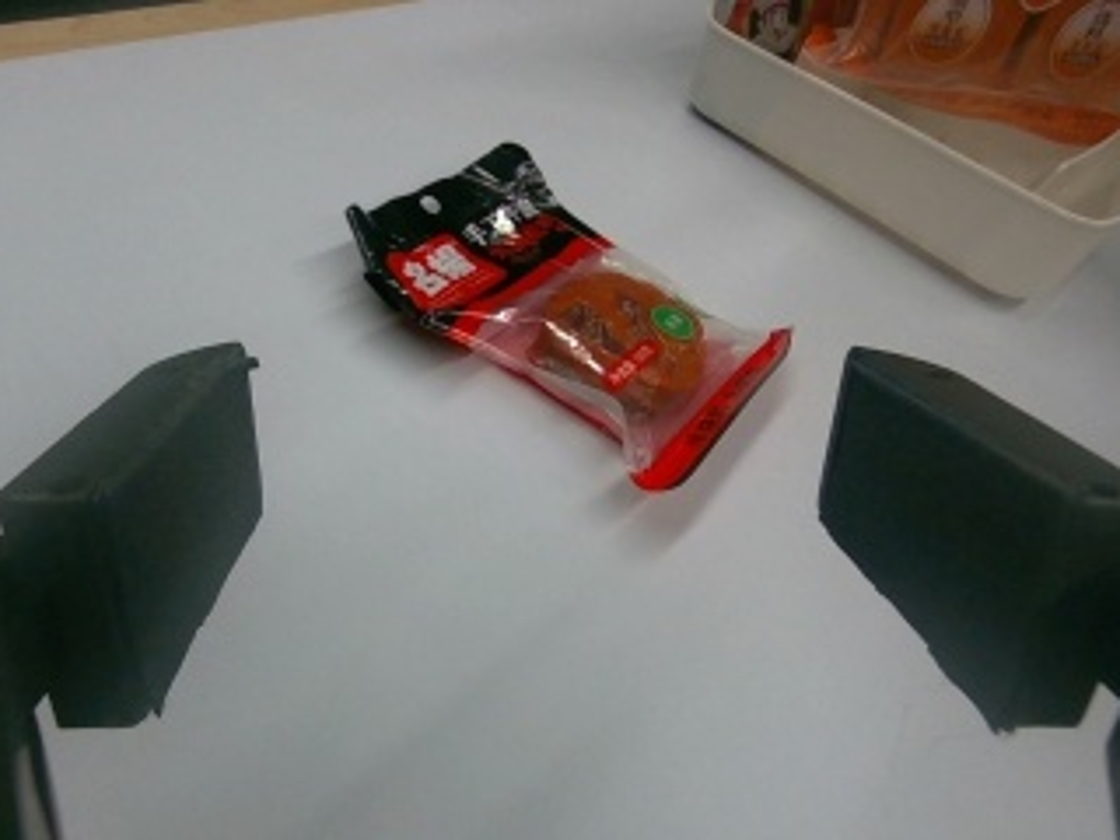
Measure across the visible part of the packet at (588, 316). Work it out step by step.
True size: about 14.8 cm
Opposite edges: (418, 192), (729, 419)
Size in the image = sqrt((729 - 418)^2 + (419 - 192)^2) = 385 px
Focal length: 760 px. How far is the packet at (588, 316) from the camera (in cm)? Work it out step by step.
Depth = focal length * true size / size in the image = 760 * 14.8 / 385 = 29.2 cm
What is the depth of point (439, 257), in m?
0.29
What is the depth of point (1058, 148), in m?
0.39
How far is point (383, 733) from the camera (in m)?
0.18
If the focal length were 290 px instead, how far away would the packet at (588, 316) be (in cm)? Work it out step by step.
Depth = focal length * true size / size in the image = 290 * 14.8 / 385 = 11.1 cm
